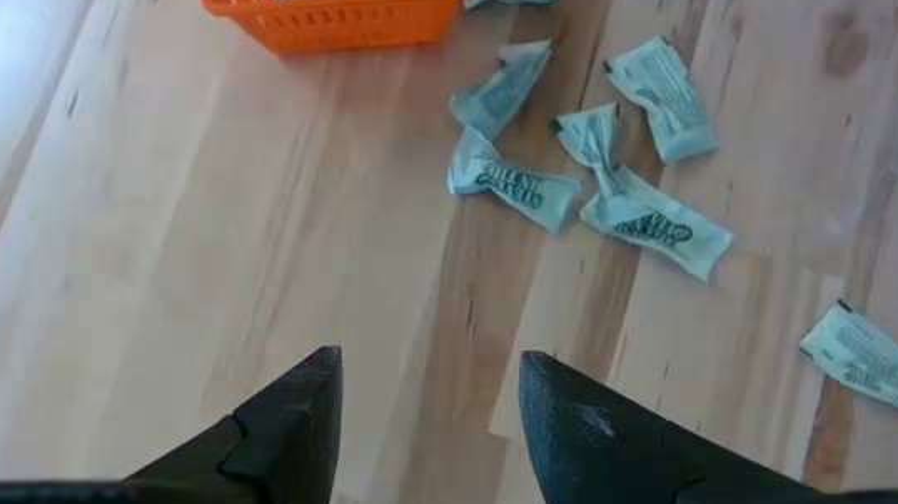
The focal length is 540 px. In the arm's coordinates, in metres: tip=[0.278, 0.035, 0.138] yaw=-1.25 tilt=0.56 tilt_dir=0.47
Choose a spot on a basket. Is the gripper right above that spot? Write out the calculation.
Basket: pixel (346, 14)
Where the gripper would land: (443, 391)
Error right in the image ≈ -0.037 m
Error up in the image ≈ 0.157 m
Image right, in the arm's axes = (cos(yaw), sin(yaw)) = (cos(-1.25), sin(-1.25)) = (0.315, -0.949)
Image up, in the arm's axes = (-sin(yaw), cos(yaw)) = (0.949, 0.315)
Move = error right × image right + error up × image up = -0.037 × (0.315, -0.949) + 0.157 × (0.949, 0.315) = (0.137, 0.085) m
Goal = tip + move = (0.278, 0.035) + (0.137, 0.085) = (0.415, 0.120) m
Length of the move = √(0.137² + 0.085²) = 0.161 m
Lined up (within 0.02 m)? 0.161 ≥ 0.02, so no
